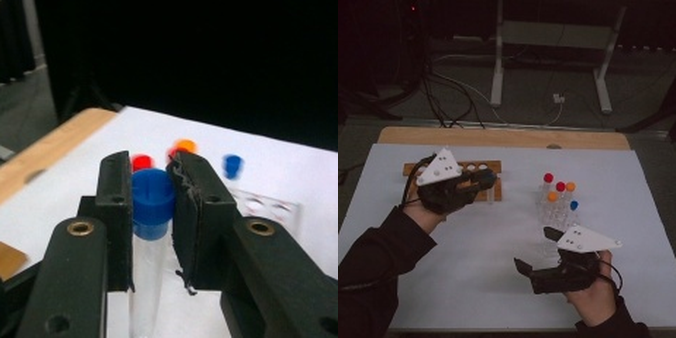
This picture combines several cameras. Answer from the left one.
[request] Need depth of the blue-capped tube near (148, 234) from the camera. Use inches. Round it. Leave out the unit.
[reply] 4
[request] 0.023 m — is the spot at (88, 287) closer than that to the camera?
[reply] no
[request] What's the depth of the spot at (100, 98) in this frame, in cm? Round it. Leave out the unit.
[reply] 155
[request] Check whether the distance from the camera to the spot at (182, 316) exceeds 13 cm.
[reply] yes
